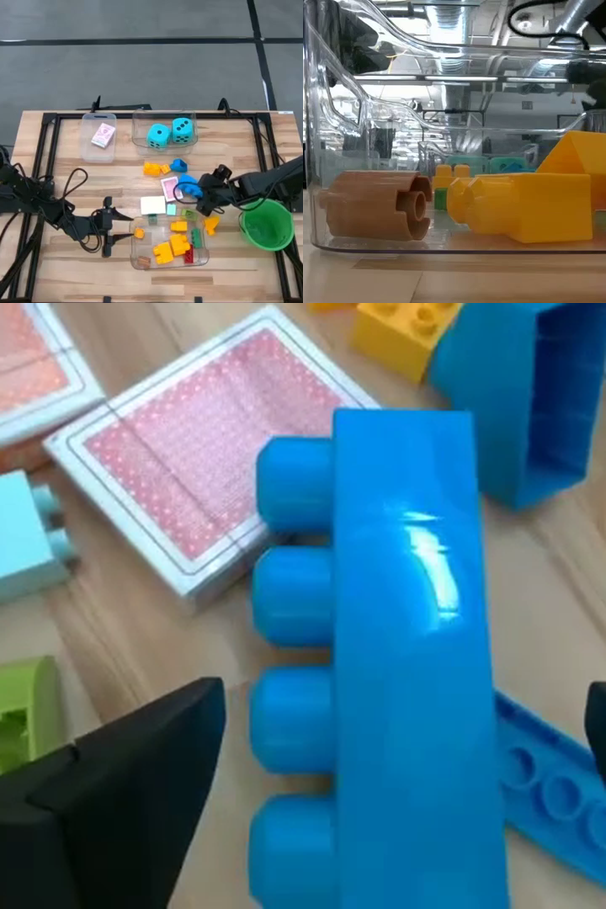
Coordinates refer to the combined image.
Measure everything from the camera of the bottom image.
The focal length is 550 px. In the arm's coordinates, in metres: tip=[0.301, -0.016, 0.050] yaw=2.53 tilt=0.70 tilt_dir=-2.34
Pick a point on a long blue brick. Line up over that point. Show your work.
Long blue brick: at (399, 625)
Going straight down, the gripper lands at: (389, 716)
Offset right in the picture ≈ 0.002 m
Offset up in the picture ≈ 0.021 m
Picture right, in the arm's axes = (cos(yaw), sin(yaw)) = (cos(2.53), sin(2.53)) = (-0.819, 0.574)
Picture up, in the arm's axes = (-sin(yaw), cos(yaw)) = (-0.574, -0.819)
Move = offset right × picture right + offset up × picture up = 0.002 × (-0.819, 0.574) + 0.021 × (-0.574, -0.819) = (-0.014, -0.016) m
Target = tip + move = (0.301, -0.016) + (-0.014, -0.016) = (0.287, -0.032) m
Length of the move = √((-0.014)² + (-0.016)²) = 0.021 m
Lined up before the move (within 0.02 m)? 0.021 ≥ 0.02, so no
